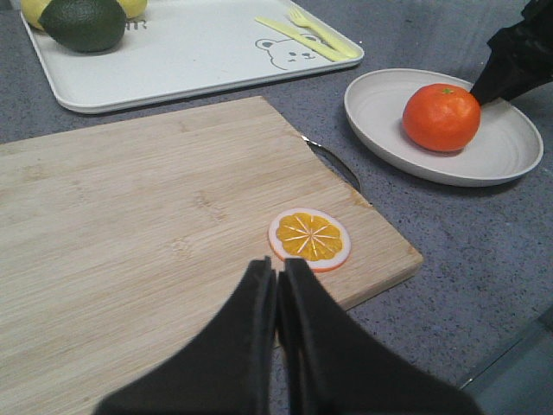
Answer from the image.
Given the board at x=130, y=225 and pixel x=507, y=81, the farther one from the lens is pixel x=507, y=81.
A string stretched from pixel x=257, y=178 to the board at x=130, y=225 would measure 105 mm.
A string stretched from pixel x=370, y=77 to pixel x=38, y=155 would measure 347 mm.
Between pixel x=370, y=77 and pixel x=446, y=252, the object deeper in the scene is pixel x=370, y=77.
